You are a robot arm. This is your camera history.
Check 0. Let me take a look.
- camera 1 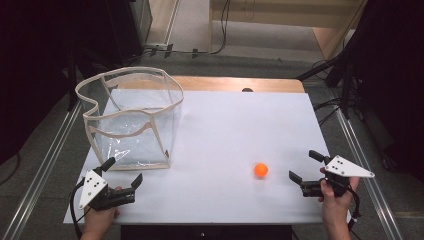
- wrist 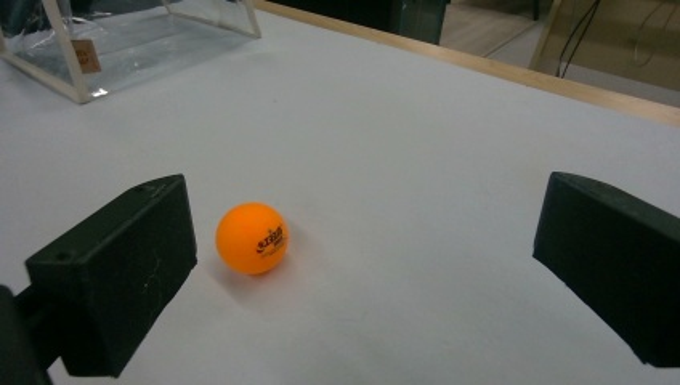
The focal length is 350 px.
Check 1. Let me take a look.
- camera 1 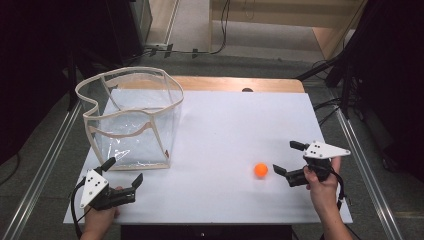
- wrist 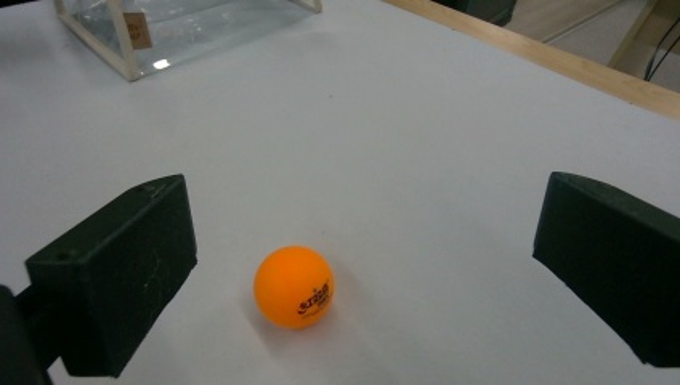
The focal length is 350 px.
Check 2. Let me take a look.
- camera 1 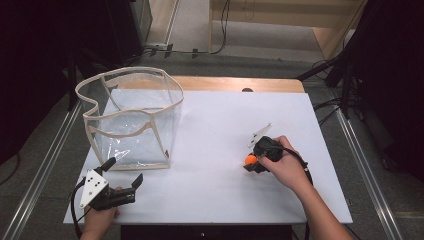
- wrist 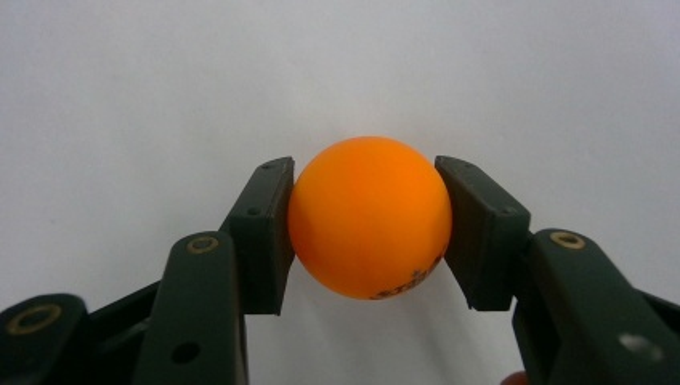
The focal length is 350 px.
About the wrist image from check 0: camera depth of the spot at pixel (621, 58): 120.4 cm
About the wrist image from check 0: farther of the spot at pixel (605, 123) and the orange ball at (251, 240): the spot at pixel (605, 123)
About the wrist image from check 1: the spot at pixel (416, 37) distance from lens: 40.0 cm
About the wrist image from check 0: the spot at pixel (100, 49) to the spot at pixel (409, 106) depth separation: 11.6 cm
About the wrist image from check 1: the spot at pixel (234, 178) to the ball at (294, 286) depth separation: 8.9 cm
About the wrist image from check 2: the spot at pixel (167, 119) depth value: 13.4 cm
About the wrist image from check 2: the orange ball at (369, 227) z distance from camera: 8.0 cm
